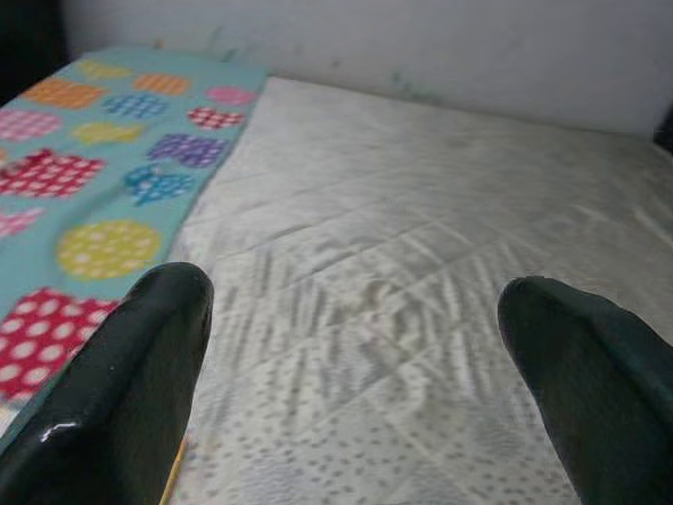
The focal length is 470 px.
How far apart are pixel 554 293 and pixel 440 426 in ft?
1.462

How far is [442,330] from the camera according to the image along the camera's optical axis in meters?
0.615

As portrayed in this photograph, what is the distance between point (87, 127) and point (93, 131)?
27mm

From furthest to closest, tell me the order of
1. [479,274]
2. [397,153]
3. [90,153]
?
[397,153] > [90,153] > [479,274]

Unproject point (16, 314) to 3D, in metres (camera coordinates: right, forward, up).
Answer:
(-0.362, 0.512, -0.070)

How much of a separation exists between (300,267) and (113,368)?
2.011 ft

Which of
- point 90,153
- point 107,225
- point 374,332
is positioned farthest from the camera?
point 90,153

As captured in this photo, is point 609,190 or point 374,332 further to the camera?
point 609,190

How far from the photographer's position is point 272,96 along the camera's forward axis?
124.5cm

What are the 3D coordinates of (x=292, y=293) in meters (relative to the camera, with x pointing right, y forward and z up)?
(-0.061, 0.625, -0.055)

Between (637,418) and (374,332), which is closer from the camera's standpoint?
(637,418)

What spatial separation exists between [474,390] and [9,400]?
1.589 ft

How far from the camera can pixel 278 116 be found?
113.1cm

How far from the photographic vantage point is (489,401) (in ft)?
1.736

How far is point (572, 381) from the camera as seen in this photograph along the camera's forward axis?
0.077 metres

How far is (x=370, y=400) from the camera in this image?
1.658ft

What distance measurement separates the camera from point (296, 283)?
644 mm

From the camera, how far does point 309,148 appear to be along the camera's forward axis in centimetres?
101.5

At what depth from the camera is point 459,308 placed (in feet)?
2.161

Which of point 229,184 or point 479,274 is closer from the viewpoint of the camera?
point 479,274

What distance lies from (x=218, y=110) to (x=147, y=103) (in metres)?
0.156

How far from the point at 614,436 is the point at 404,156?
1040mm

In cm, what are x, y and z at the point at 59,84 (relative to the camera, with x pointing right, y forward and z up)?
(-62.3, 102.9, 37.7)
